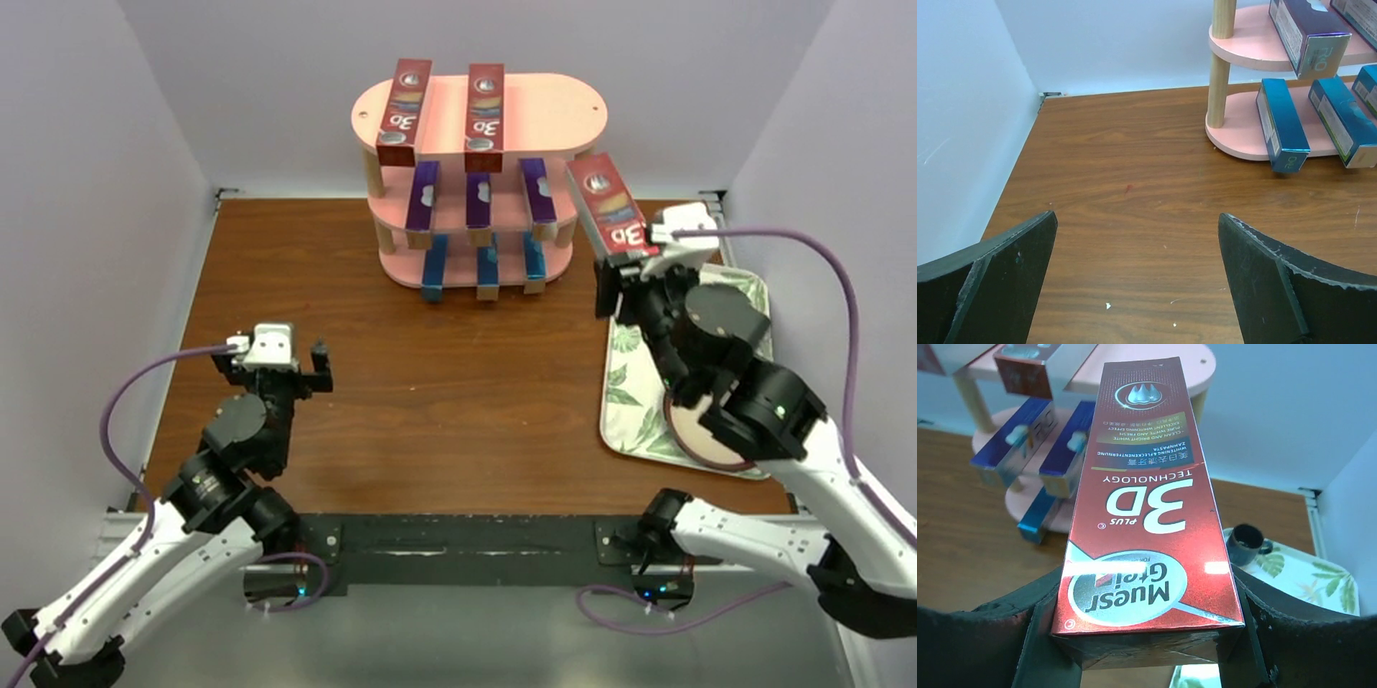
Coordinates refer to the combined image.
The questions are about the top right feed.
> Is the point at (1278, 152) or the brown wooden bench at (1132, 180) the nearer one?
The point at (1278, 152)
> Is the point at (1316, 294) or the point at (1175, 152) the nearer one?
The point at (1316, 294)
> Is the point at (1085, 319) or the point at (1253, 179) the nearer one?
The point at (1085, 319)
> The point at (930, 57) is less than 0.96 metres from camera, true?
Yes
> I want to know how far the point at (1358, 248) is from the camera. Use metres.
0.371 metres
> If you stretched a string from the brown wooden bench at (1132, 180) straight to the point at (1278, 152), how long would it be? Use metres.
0.237 metres
